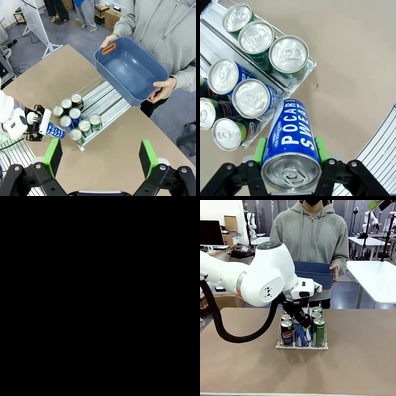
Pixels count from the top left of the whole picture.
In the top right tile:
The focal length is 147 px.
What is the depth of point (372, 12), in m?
0.317
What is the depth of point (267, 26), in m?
0.189
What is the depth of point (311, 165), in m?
0.101
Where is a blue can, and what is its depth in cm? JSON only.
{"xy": [290, 153], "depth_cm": 9.7}
